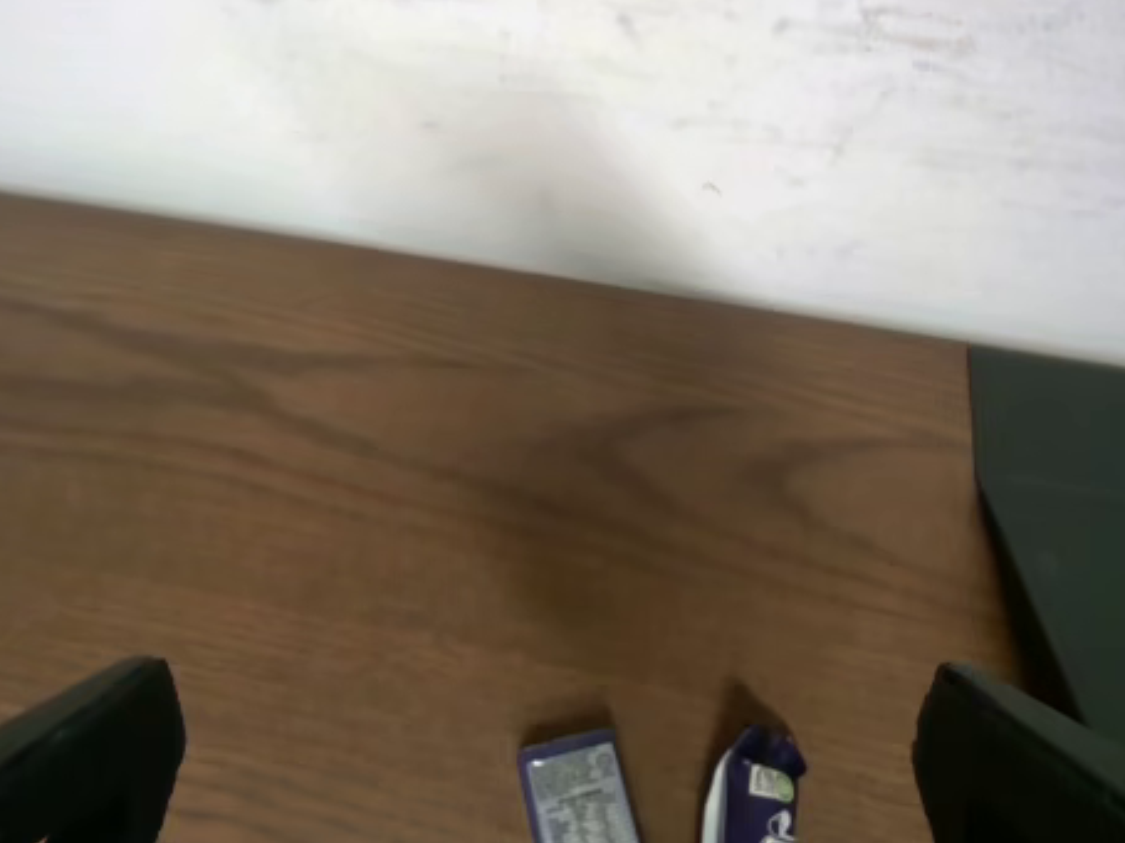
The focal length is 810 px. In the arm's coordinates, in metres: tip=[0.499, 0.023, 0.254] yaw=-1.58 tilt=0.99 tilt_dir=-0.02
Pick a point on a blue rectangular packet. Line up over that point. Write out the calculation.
Blue rectangular packet: pixel (747, 812)
Spot straight below the gripper: (522, 832)
Offset right in the picture: about 0.084 m
Offset up in the picture: about 0.006 m
Picture right, in the arm's axes = (cos(yaw), sin(yaw)) = (cos(-1.58), sin(-1.58)) = (-0.009, -1.000)
Picture up, in the arm's axes = (-sin(yaw), cos(yaw)) = (1.000, -0.009)
Move = offset right * picture right + offset up * picture up = 0.084 * (-0.009, -1.000) + 0.006 * (1.000, -0.009) = (0.005, -0.084) m
New position = tip + move = (0.499, 0.023) + (0.005, -0.084) = (0.504, -0.061) m
Length of the move = sqrt(0.005^2 + (-0.084)^2) = 0.084 m
Lined up already (within 0.02 m)? 0.084 >= 0.02, so no
